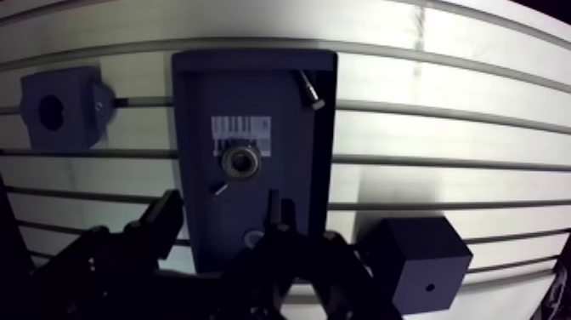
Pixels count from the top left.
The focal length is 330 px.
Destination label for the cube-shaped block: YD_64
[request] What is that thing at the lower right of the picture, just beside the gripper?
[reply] It is a dark bluish cube-shaped block with a small hole in one face.
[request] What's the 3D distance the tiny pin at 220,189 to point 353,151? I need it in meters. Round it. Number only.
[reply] 0.12
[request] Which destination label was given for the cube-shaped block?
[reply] YD_64
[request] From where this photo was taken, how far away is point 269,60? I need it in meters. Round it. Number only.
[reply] 0.23
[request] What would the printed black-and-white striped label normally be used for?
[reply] It looks like a barcode, which is normally scanned to identify an item.
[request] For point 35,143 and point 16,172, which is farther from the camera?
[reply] point 16,172
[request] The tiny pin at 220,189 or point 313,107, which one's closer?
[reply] point 313,107
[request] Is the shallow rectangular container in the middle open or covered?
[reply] Open
